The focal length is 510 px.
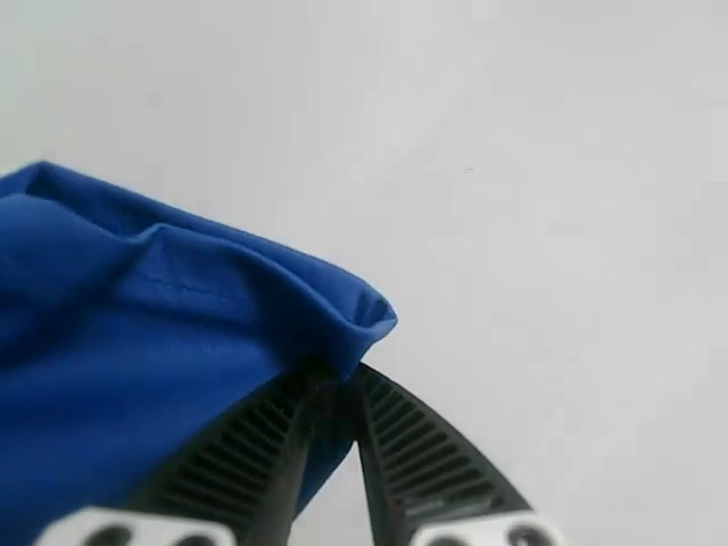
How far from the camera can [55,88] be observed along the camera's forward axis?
40.9 cm

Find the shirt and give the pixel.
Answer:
[149,330]

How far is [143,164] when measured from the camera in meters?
0.40

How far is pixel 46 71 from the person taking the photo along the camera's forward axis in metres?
0.41

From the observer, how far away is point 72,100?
0.41 metres

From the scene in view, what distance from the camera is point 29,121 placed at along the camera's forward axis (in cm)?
40.9
